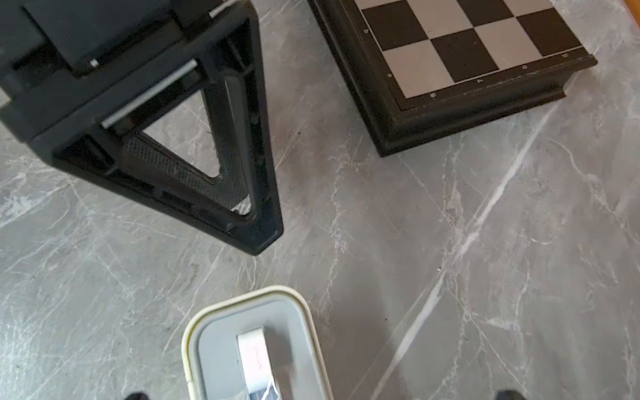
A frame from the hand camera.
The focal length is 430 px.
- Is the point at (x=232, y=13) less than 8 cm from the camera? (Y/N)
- N
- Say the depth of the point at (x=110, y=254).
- approx. 24.7 cm
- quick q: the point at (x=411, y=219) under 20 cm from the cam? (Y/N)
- N
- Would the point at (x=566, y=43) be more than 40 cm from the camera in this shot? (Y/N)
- N
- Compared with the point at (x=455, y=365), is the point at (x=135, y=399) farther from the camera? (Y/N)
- N
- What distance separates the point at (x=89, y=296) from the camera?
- approx. 23.7 cm
